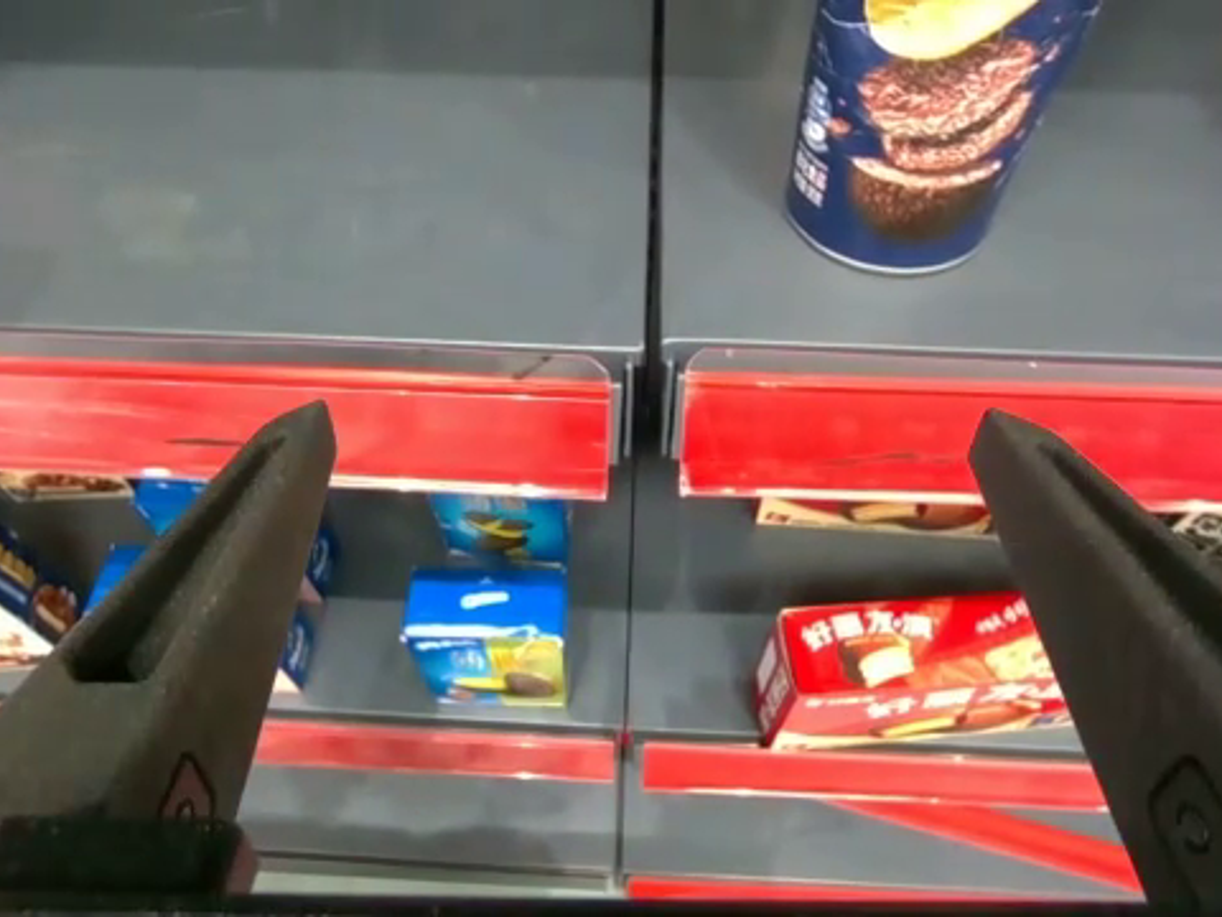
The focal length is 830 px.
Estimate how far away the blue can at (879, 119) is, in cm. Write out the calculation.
Physical size ~ 6.4 cm
Edge pixels: (799, 107), (1025, 142)
Apparent size = sqrt((1025 - 799)**2 + (142 - 107)**2) = 229 px
Distance = focal length * physical size / apparent size = 830 * 6.4 / 229 = 23.2 cm
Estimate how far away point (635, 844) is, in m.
0.708
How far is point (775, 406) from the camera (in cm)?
25.1
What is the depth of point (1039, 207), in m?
0.283
